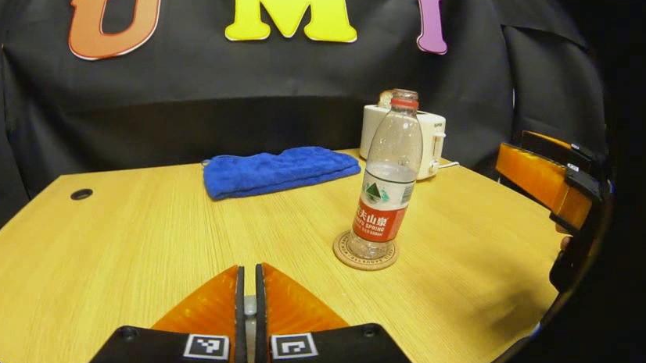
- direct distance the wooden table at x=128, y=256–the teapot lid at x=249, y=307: 26.0 cm.
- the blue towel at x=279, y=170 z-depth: 50.2 cm.
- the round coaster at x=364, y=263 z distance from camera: 29.7 cm.
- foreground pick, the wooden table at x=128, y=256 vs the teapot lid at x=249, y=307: The teapot lid.
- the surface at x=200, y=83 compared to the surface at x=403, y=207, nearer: The surface at x=403, y=207.
